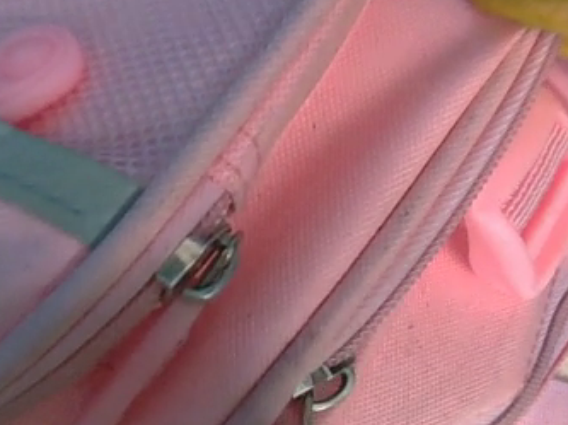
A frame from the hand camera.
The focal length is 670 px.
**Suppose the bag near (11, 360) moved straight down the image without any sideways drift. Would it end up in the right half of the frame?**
No.

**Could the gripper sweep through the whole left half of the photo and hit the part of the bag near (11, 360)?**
Yes.

